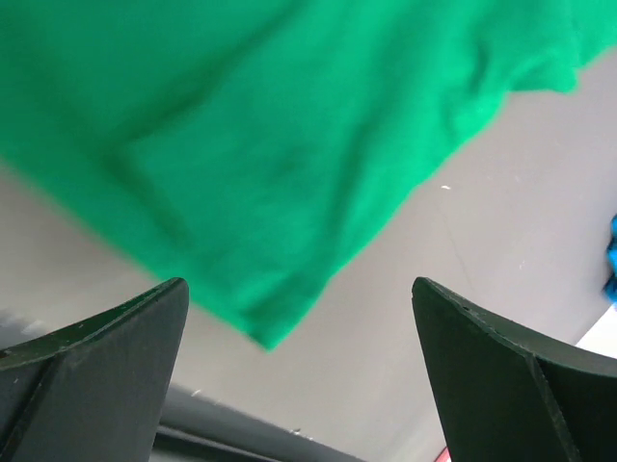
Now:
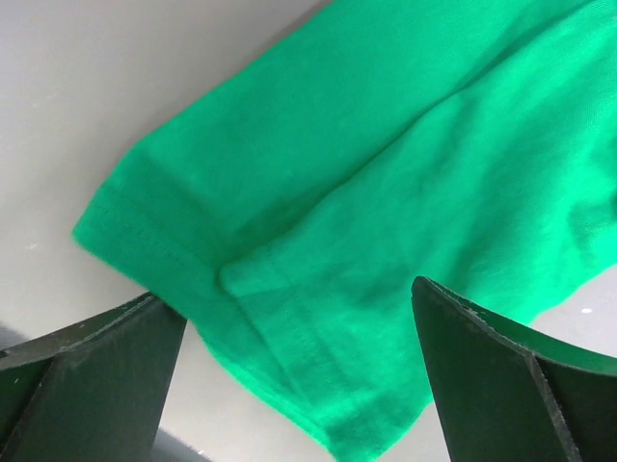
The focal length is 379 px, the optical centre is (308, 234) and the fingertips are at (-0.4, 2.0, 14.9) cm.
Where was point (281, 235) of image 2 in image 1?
[180, 111]
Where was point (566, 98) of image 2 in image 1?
out of view
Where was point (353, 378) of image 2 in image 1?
[265, 260]
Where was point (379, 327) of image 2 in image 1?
[286, 207]
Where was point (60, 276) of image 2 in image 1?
out of view
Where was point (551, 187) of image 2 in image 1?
[428, 62]
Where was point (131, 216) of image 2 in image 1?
out of view
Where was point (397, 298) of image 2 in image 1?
[302, 177]
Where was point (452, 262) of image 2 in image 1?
[351, 136]
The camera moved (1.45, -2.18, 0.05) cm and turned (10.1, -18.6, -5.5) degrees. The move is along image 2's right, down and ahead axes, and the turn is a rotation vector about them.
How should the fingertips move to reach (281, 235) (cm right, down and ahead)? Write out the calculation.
Same point in image 1: (180, 111)
Lens distortion: small
Corrected for the turn = (180, 111) rotated by (-10.1, 18.6, 5.5) degrees = (318, 181)
Disparity in y = 181 - 235 = -54 px
Pixels from centre = 181 - 234 = -53 px
Depth = (focal length × move down - pixels from centre × move ahead) / disparity = (379 × (-2.18) - (-53) × 0.05) / (-54) = (-826.22 - (-2.65)) / (-54) = -823.57 / (-54) = 15.3 cm
Right of the camera = (x - centre x) × depth / focal length = (281 - 308) × 15.3 / 379 = -1.1 cm
Down from the camera = (y - centre y) × depth / focal length = (235 - 234) × 15.3 / 379 = 0.0 cm
From the fingertips = (right, down, depth) - fingertips = (-1.1, 0.0, 15.3) - (-0.4, 2.0, 14.9) = (-0.7, -2.0, 0.4) cm
If I closed now, would that point be between the fingertips? no
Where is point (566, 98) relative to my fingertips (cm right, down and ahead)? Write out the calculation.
Same point in image 1: out of view, so can't triangulate
Estimated depth ≈ 14.3 cm
Right of the camera ≈ 9.9 cm
Down from the camera ≈ -5.2 cm
From the fingertips = (right, down, depth) - fingertips = (9.9, -5.2, 14.3) - (-0.4, 2.0, 14.9) = (10.3, -7.2, -0.6) cm
If I closed now, would that point be between the fingertips? no
